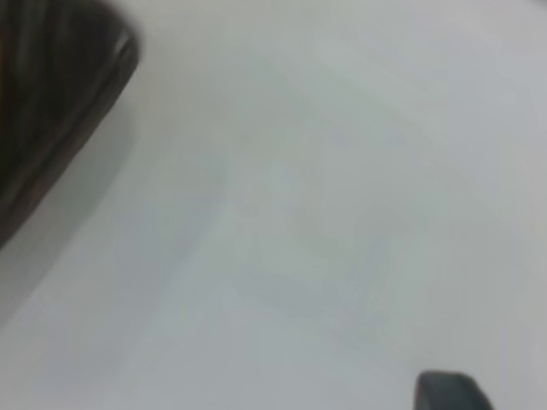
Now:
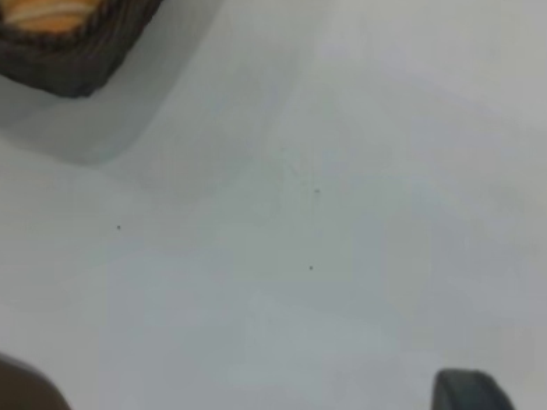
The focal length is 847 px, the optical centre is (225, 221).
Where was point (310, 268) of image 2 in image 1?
out of view
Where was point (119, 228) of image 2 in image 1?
out of view
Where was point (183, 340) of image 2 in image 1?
out of view
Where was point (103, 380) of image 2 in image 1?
out of view
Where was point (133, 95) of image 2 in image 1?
out of view
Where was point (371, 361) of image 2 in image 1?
out of view
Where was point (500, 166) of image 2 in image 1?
[356, 403]
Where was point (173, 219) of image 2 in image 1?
out of view
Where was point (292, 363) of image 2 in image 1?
out of view
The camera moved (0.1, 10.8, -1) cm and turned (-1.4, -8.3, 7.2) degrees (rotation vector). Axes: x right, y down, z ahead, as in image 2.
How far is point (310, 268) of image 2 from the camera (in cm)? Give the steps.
Same point in image 1: out of view, so can't triangulate
Estimated depth ~ 44.6 cm
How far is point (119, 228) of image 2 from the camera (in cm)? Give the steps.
Same point in image 1: out of view, so can't triangulate
Estimated depth ~ 45.5 cm
